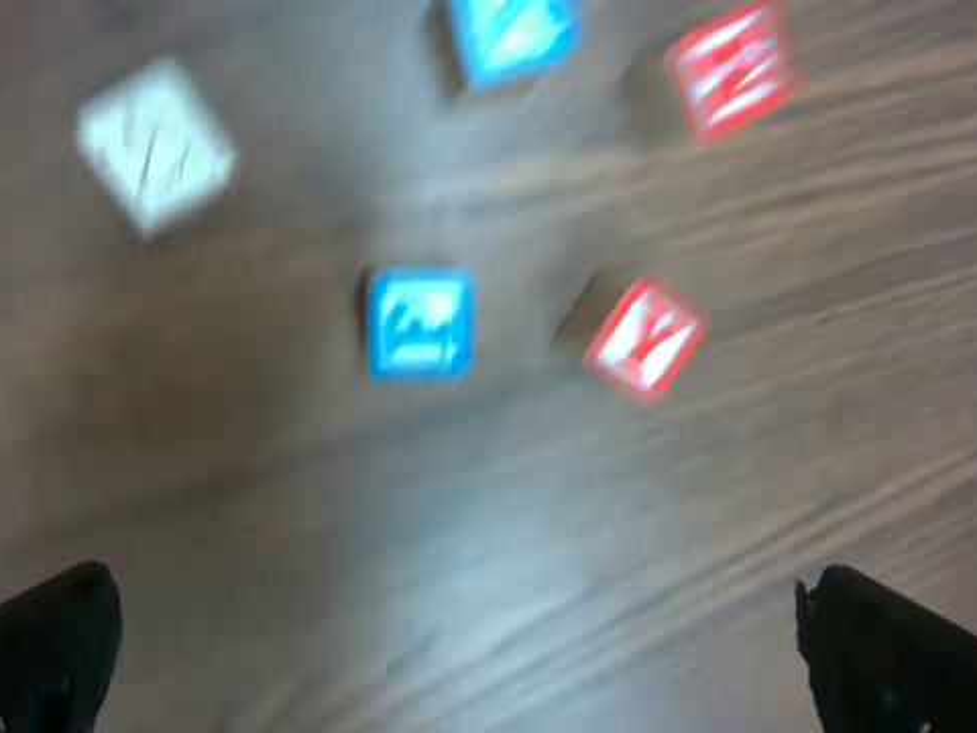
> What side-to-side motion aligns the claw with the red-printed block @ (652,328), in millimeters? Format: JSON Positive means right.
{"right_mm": 63}
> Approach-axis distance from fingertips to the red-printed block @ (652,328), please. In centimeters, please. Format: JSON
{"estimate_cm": 12.3}
